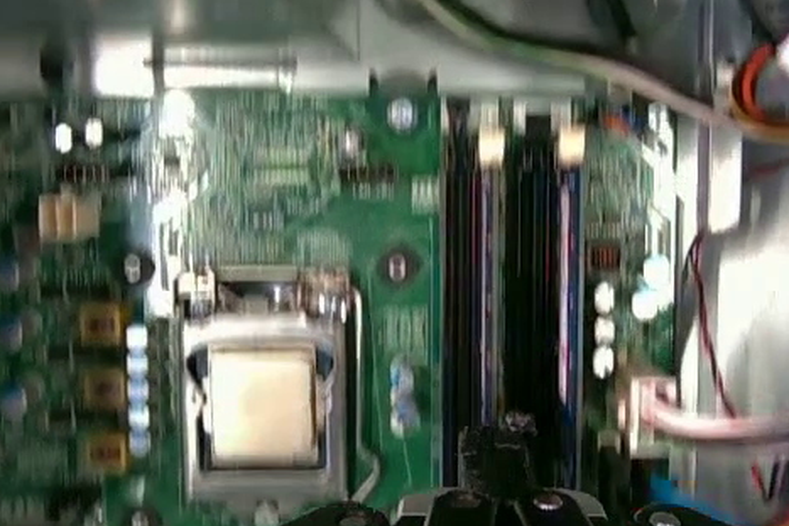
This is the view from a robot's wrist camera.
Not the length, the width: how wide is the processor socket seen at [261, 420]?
Around 0.031 meters.
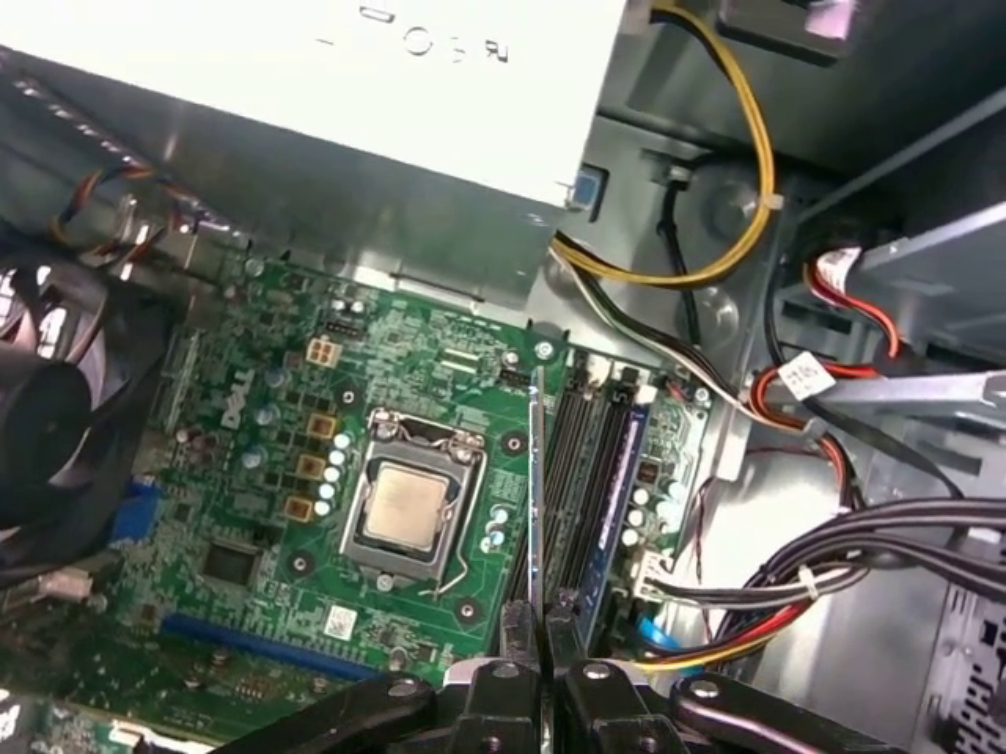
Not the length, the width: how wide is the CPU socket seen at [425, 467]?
Around 0.050 meters.
